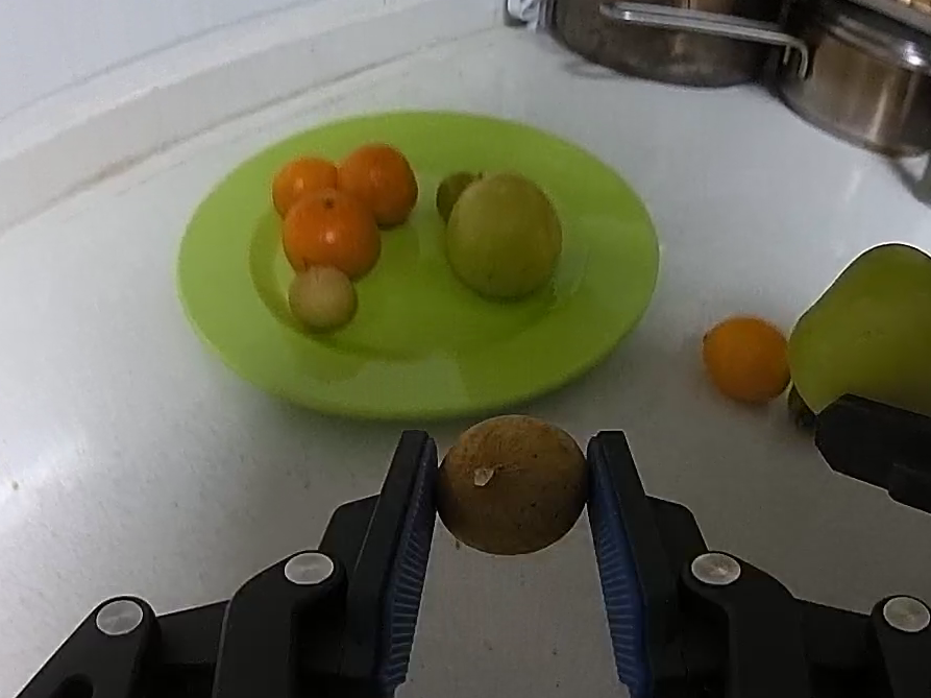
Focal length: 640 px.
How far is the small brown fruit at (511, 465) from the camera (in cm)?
11.6
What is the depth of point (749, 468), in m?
0.223
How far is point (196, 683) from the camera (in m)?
0.062
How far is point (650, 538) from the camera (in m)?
0.083
